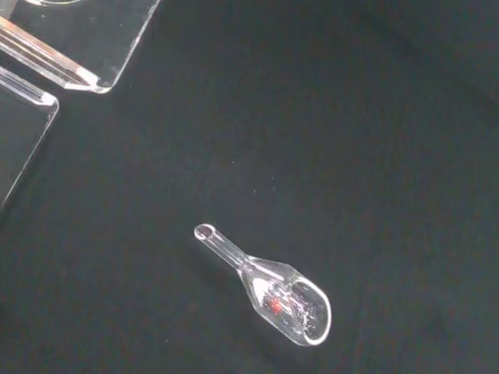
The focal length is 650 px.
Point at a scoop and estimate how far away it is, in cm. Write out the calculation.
Location: (285, 299)
Endpoints: (195, 228), (328, 332)
Apparent size = √((328 - 195)² + (332 - 228)²) = 169 px
Physical size ≈ 11.0 cm
Depth = focal length · physical size / apparent size = 650 · 11.0 / 169 = 42.3 cm
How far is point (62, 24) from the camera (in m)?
0.213
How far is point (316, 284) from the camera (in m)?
0.446
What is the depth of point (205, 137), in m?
0.444
